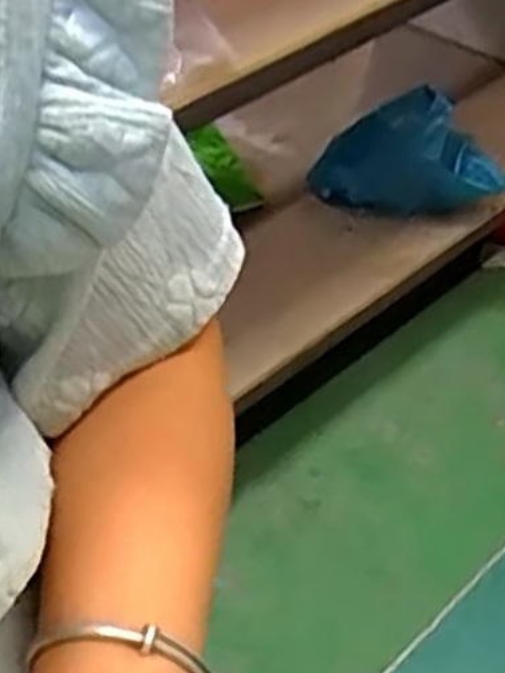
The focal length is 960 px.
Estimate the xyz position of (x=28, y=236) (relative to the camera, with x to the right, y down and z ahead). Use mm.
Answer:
(-58, -26, 257)

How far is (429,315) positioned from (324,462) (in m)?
0.314

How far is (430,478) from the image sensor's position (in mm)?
1266

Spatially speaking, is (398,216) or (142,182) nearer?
(142,182)

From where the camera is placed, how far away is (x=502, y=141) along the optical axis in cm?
159.9

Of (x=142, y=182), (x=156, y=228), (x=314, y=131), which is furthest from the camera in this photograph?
(x=314, y=131)

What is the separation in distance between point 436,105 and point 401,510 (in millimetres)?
522

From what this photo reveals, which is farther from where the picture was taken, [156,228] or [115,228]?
[156,228]

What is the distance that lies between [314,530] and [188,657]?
1.035m

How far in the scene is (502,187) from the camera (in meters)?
1.246

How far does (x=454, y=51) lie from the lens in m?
1.633

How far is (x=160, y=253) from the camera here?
329 mm

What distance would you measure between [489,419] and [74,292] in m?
1.105

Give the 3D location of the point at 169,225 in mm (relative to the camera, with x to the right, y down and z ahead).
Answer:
(-28, -37, 328)

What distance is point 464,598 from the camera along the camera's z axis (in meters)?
0.339

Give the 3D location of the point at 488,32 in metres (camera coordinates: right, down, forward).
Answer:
(0.422, -0.540, 1.721)

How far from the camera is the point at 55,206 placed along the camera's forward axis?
0.244 metres

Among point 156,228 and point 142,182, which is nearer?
point 142,182

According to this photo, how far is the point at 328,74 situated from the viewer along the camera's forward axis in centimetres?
172.1

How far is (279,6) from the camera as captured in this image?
4.395ft

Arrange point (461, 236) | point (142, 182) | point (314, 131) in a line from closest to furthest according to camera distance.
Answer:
1. point (142, 182)
2. point (461, 236)
3. point (314, 131)

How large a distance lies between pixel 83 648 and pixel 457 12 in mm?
1595

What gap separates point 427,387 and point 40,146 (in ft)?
3.842
